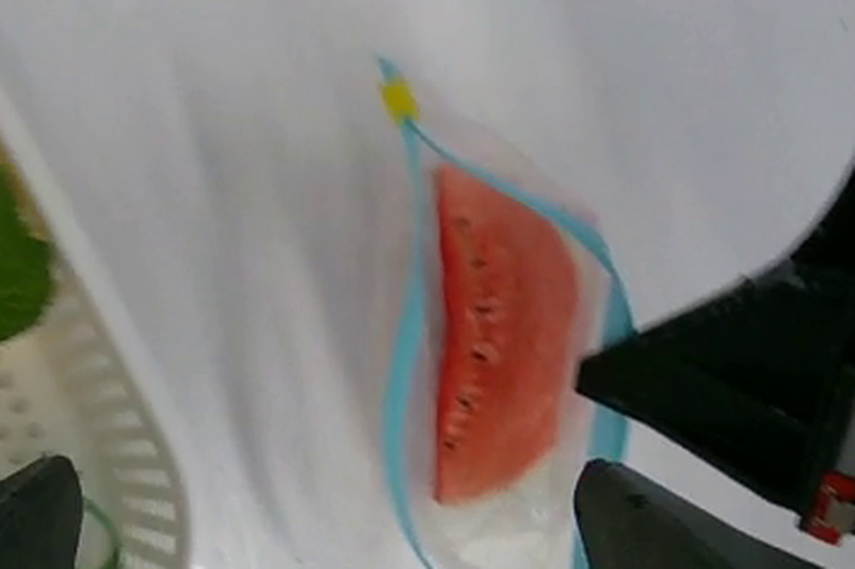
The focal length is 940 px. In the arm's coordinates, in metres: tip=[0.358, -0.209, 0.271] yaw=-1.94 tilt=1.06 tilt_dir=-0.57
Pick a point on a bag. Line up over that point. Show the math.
Bag: at (500, 366)
Going straight down, the gripper lands at: (136, 501)
Gap right in the picture ≈ 0.150 m
Gap up in the picture ≈ 0.060 m
Picture right, in the arm's axes = (cos(yaw), sin(yaw)) = (cos(-1.94), sin(-1.94)) = (-0.361, -0.933)
Picture up, in the arm's axes = (-sin(yaw), cos(yaw)) = (0.933, -0.361)
Move = gap right × picture right + gap up × picture up = 0.150 × (-0.361, -0.933) + 0.060 × (0.933, -0.361) = (0.002, -0.162) m
New position = tip + move = (0.358, -0.209) + (0.002, -0.162) = (0.360, -0.371) m
Length of the move = √(0.002² + (-0.162)²) = 0.162 m
Lined up to begin with (within 0.02 m)? 0.162 ≥ 0.02, so no
